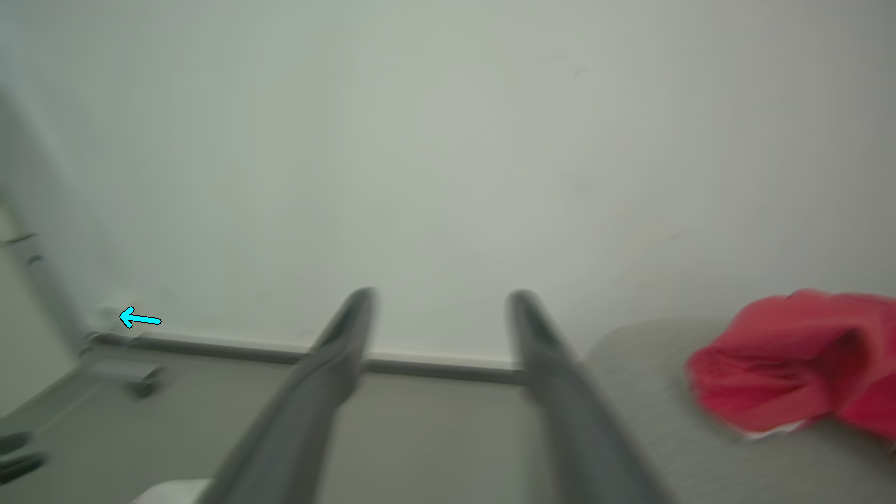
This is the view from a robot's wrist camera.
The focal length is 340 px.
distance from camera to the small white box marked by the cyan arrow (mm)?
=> 791
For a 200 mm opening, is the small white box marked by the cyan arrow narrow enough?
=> yes
